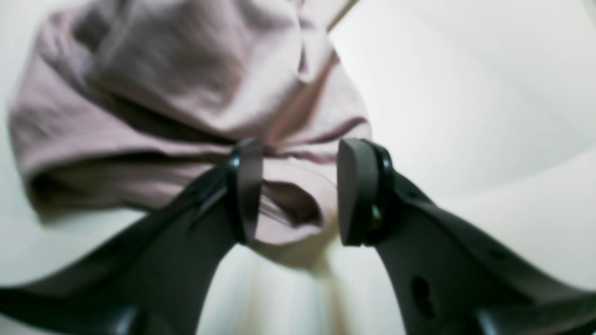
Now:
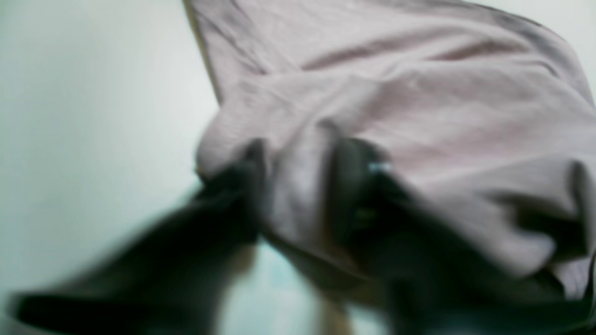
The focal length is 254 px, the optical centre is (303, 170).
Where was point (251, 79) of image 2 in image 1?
out of view
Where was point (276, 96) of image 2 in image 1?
out of view
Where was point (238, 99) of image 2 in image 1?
out of view
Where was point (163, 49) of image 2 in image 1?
out of view
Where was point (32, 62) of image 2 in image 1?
out of view
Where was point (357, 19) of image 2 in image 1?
out of view
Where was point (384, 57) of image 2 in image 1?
out of view
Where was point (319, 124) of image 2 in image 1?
out of view
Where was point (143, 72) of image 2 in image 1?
out of view
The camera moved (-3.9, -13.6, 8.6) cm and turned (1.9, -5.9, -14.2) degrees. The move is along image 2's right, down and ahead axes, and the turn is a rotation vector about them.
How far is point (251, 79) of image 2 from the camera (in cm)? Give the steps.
In image 1: out of view, so can't triangulate
Depth by eye ≈ 13.6 cm
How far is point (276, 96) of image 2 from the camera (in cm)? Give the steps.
In image 1: out of view, so can't triangulate
Depth by eye ≈ 13.2 cm
